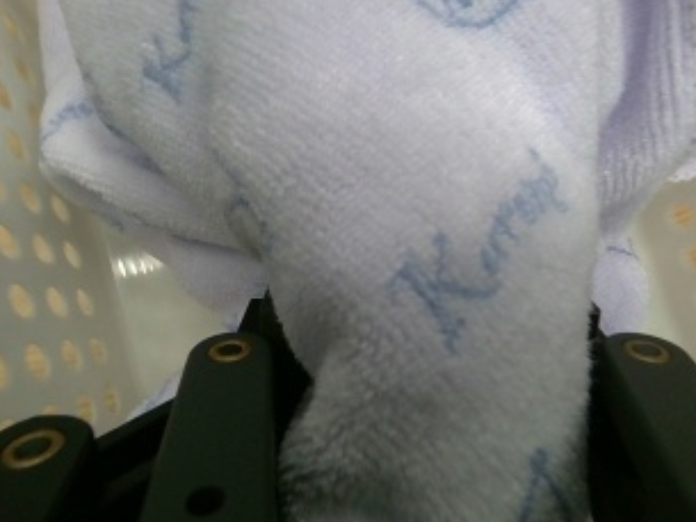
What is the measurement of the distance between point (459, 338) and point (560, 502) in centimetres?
2.8

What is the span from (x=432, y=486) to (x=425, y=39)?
59 millimetres

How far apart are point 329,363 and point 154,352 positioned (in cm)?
11.8

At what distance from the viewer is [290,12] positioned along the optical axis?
0.216 feet

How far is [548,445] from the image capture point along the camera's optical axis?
0.066 m

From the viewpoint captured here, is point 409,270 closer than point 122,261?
Yes

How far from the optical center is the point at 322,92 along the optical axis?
6.5 cm

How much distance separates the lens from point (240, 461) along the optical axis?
0.055 meters

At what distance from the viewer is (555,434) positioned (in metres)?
0.067

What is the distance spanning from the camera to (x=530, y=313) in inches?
2.54

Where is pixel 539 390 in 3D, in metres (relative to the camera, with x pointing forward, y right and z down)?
(0.066, 0.026, 0.018)

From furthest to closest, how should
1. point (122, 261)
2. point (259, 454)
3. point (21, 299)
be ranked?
point (122, 261), point (21, 299), point (259, 454)

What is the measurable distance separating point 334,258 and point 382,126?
0.060 feet

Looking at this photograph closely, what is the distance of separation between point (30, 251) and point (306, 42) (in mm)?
104

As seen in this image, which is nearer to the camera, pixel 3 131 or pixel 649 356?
pixel 649 356

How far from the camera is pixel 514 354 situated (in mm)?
65

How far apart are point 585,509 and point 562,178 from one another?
4.8cm

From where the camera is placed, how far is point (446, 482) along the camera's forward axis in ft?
0.209

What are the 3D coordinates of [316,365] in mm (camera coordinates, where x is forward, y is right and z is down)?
(72, -5, 15)

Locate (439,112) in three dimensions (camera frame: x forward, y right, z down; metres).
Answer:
(0.064, 0.012, -0.019)

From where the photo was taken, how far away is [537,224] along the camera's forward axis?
6.4 cm

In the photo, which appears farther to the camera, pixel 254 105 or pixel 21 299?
pixel 21 299

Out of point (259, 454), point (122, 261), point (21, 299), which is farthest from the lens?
point (122, 261)
